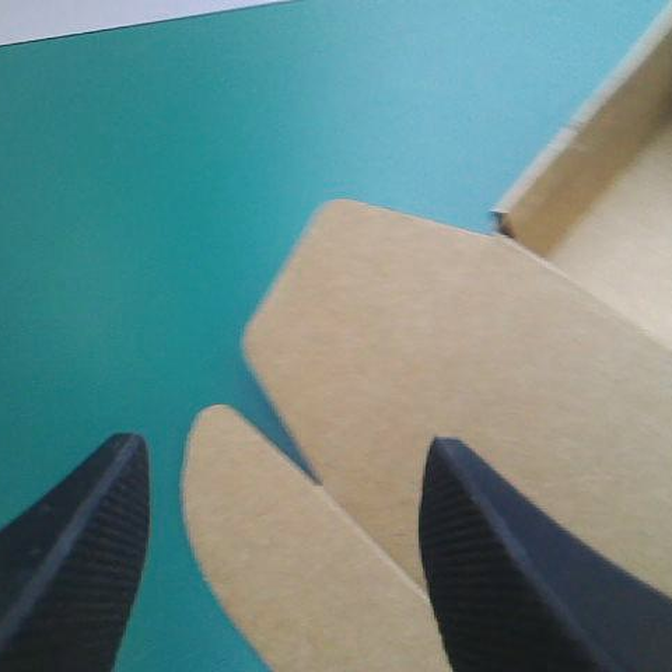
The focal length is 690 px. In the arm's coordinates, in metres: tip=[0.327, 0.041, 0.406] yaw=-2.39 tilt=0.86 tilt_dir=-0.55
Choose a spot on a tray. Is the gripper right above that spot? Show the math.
Tray: at (644, 223)
Where the gripper would land: (431, 596)
Offset right in the image ≈ 0.146 m
Offset up in the image ≈ 0.210 m
Image right, in the arm's axes = (cos(yaw), sin(yaw)) = (cos(-2.39), sin(-2.39)) = (-0.731, -0.683)
Image up, in the arm's axes = (-sin(yaw), cos(yaw)) = (0.683, -0.731)
Move = offset right × image right + offset up × image up = 0.146 × (-0.731, -0.683) + 0.210 × (0.683, -0.731) = (0.037, -0.253) m
Target = tip + move = (0.327, 0.041) + (0.037, -0.253) = (0.364, -0.212) m
Distance to move = √(0.037² + (-0.253)²) = 0.256 m
Lined up (within 0.02 m)? 0.256 ≥ 0.02, so no
